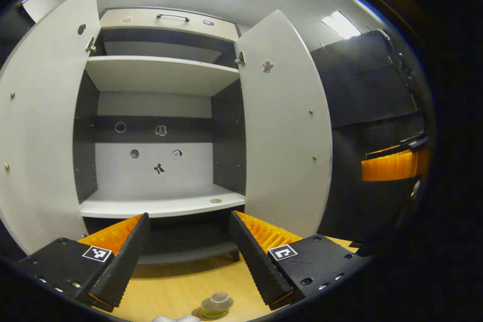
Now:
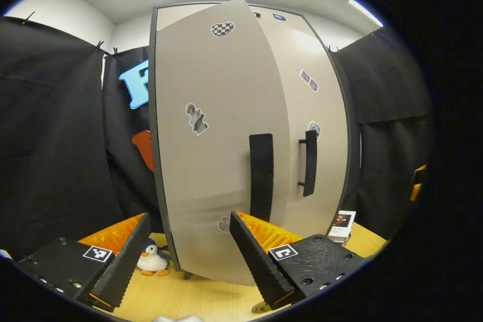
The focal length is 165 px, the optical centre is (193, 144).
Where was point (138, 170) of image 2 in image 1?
hidden
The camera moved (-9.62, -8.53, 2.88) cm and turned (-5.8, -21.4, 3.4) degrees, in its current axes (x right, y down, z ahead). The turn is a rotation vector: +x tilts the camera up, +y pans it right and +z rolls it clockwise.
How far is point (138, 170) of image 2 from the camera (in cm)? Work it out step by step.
In image 1: hidden, so can't triangulate
Depth: about 92.9 cm
